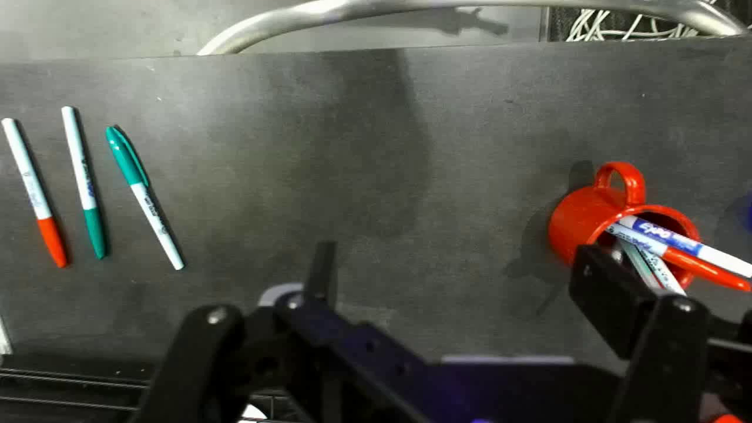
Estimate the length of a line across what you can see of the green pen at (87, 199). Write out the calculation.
True span: about 13.9 cm
Edge pixels: (65, 106), (102, 257)
Apparent span = sqrt((102 - 65)^2 + (257 - 106)^2) = 155 px
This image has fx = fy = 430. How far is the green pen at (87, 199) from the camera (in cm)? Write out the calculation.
Depth = focal length * true span / apparent span = 430 * 13.9 / 155 = 38.6 cm
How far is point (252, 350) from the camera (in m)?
0.109
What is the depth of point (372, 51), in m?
0.354
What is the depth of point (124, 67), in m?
0.358
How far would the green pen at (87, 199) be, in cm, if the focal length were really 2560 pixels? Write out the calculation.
Depth = focal length * true span / apparent span = 2560 * 13.9 / 155 = 229.6 cm
